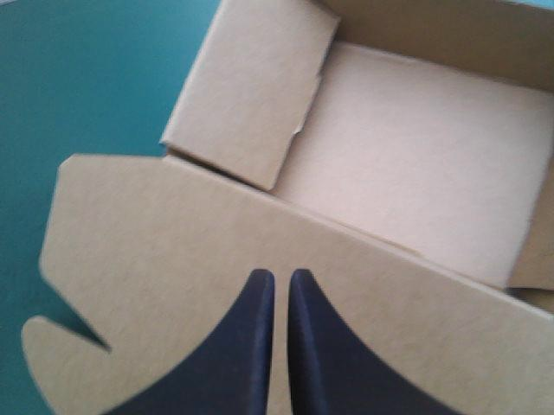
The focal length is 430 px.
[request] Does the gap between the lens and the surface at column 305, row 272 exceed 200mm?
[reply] no
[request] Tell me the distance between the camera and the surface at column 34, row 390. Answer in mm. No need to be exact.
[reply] roughly 416mm
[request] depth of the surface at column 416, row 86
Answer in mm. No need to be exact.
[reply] roughly 407mm
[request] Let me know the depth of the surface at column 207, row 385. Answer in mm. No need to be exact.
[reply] roughly 67mm
